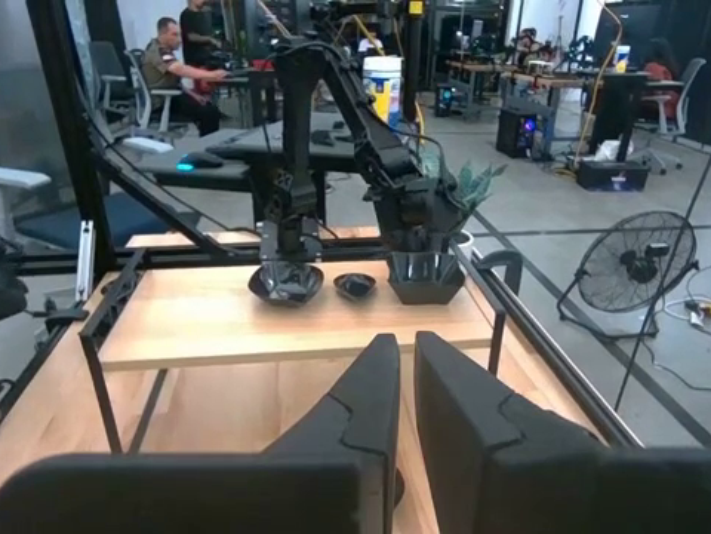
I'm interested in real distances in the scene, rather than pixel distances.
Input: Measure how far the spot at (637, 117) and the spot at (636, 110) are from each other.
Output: 8 centimeters.
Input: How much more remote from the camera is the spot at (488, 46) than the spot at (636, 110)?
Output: 102 centimeters.
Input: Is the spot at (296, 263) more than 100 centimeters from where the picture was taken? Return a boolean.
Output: False
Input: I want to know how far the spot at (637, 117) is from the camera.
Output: 397 centimeters.
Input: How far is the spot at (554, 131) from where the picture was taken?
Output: 472 centimeters.
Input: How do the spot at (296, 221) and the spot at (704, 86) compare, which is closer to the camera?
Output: The spot at (296, 221).
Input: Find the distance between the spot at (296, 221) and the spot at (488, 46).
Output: 511 centimeters.
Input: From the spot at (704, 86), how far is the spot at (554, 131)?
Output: 123 centimeters.
